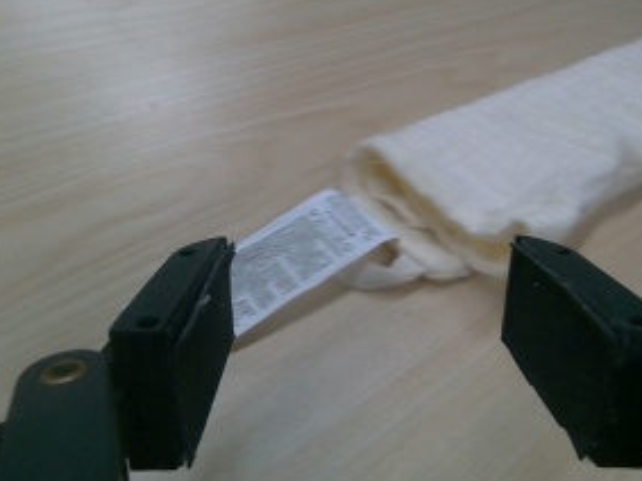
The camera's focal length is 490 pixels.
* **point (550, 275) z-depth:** 8.2 cm.
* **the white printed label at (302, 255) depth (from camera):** 16.6 cm.
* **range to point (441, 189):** 18.6 cm.
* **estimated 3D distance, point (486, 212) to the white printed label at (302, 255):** 7.1 cm.
